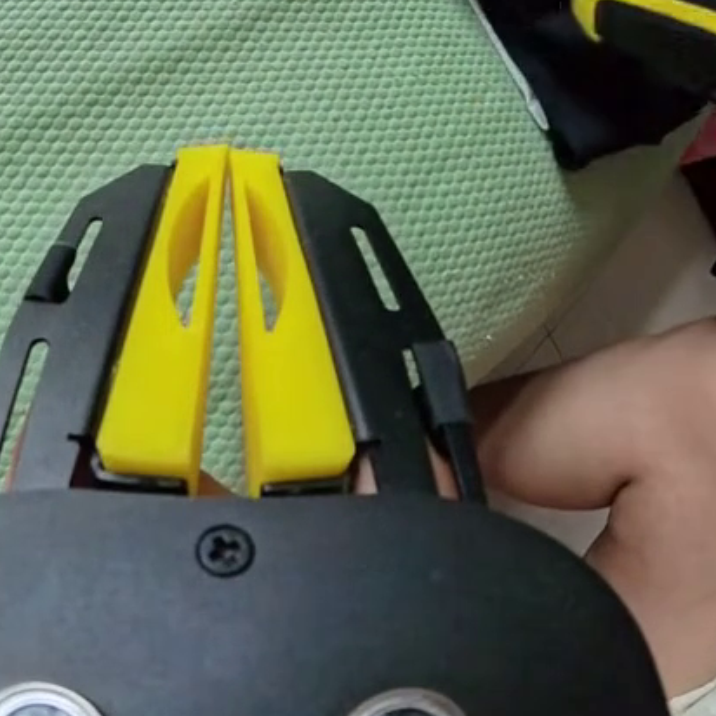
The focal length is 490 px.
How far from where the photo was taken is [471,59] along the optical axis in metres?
0.253

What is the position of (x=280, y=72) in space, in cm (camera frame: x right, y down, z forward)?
(-3.5, -14.2, 21.5)

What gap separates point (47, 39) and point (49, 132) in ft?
0.174

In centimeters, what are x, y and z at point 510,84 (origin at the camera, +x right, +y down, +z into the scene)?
(10.0, -15.5, 26.3)

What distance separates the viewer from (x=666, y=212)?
109.5 cm

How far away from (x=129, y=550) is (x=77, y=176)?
0.629 ft

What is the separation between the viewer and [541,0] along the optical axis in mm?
244

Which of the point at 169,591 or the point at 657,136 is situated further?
the point at 657,136

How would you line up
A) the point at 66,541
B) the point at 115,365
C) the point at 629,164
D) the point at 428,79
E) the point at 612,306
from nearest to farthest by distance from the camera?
1. the point at 66,541
2. the point at 115,365
3. the point at 428,79
4. the point at 629,164
5. the point at 612,306

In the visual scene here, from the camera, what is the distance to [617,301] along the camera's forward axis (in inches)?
41.04

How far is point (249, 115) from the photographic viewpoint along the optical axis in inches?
8.28

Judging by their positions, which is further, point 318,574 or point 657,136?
point 657,136

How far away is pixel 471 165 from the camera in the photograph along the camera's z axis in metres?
0.254

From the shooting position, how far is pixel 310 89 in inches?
8.69

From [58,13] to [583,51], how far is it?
0.304 meters

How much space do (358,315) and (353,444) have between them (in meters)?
0.023

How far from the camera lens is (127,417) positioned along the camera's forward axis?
2.69 inches

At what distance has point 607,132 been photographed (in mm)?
260

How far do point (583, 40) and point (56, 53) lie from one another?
300mm

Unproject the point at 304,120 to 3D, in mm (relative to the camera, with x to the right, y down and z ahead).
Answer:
(-23, -115, 220)

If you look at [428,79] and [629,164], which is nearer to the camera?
[428,79]

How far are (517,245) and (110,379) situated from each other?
0.815ft

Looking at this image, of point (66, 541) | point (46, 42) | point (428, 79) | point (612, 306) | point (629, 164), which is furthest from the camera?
point (612, 306)
